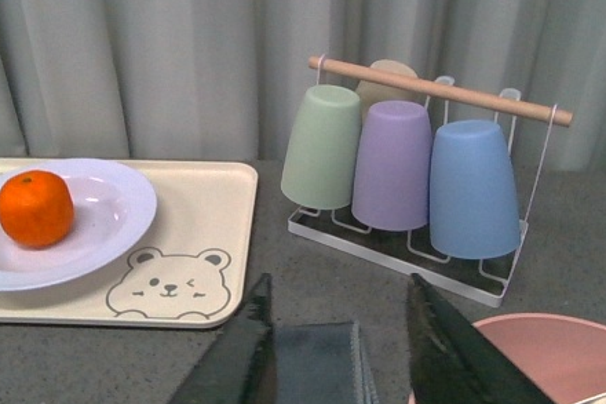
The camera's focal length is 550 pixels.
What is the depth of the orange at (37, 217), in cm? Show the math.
Actual size ≈ 7.9 cm
Opposite edges: (23, 172), (47, 246)
Apparent size = √((47 − 23)² + (246 − 172)²) = 78 px
Distance from the camera = focal length × actual size / apparent size = 550 × 7.9 / 78 = 55.7 cm
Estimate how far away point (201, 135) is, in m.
0.73
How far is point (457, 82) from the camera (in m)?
0.72
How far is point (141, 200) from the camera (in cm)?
60.8
